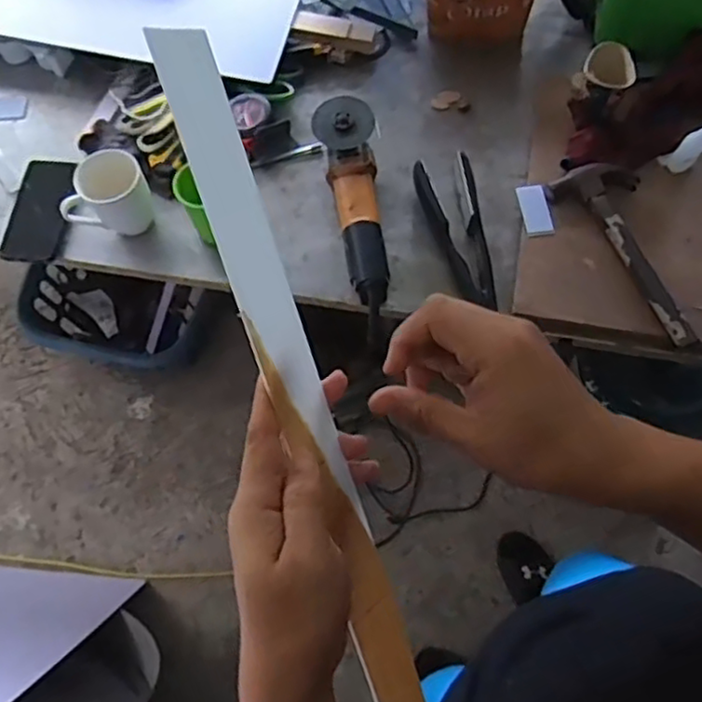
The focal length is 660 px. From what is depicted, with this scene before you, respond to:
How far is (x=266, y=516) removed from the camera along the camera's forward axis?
1.149 feet

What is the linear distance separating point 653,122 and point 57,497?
143.0 centimetres

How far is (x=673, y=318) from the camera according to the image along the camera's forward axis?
33.15 inches

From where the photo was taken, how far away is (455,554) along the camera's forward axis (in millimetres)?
1475

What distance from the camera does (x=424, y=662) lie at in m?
1.39

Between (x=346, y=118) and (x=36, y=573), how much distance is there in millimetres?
1200

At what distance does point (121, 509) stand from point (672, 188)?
1.31 metres

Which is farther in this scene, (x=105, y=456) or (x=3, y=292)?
(x=3, y=292)

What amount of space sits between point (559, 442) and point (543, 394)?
0.03 metres

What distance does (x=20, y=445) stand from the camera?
1.60m

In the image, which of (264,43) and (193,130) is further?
(264,43)

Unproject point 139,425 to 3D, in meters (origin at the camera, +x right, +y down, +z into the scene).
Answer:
(-0.507, 0.178, 1.630)

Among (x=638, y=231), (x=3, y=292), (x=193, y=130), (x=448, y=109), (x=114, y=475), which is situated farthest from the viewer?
(x=3, y=292)

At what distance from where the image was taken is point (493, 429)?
1.149ft

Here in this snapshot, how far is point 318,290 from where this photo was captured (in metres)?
0.92

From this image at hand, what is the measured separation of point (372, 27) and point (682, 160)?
1.699ft

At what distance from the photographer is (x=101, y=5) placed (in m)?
1.07

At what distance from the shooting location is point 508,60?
1.07 meters

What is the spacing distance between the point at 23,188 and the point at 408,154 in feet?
1.87

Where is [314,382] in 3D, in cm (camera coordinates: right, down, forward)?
(-2.1, 1.8, 39.4)

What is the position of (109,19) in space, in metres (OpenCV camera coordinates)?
(-0.378, -0.524, 1.066)

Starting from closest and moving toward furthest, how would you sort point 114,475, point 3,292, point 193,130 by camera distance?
point 193,130 < point 114,475 < point 3,292

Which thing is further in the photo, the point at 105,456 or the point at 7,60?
the point at 105,456
